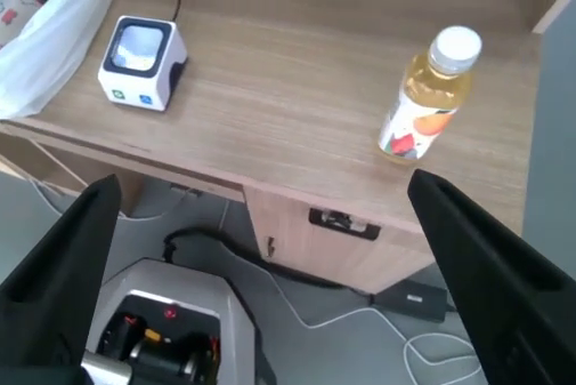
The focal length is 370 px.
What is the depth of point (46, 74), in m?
0.567
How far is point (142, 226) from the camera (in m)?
1.264
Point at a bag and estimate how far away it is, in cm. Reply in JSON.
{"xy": [5, 51], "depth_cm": 51.2}
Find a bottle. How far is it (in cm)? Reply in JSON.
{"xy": [436, 81], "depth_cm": 36.5}
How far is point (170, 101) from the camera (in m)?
0.567
